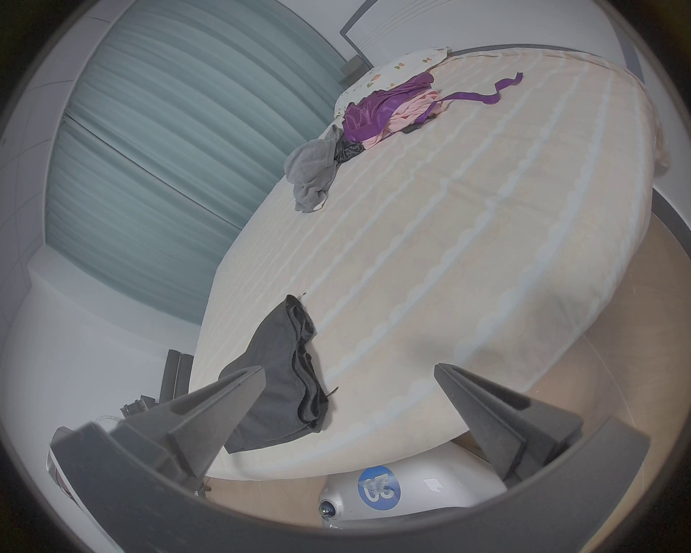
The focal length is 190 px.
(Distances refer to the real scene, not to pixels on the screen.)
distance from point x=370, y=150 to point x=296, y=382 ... 531 millimeters
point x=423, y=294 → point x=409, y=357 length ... 67 millimeters
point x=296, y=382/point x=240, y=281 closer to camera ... point x=296, y=382
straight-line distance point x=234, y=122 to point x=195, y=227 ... 980 millimeters
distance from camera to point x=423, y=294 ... 190 millimeters
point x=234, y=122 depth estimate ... 1036 millimeters
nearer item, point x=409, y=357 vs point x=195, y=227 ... point x=409, y=357
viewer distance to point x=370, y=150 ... 431 millimeters
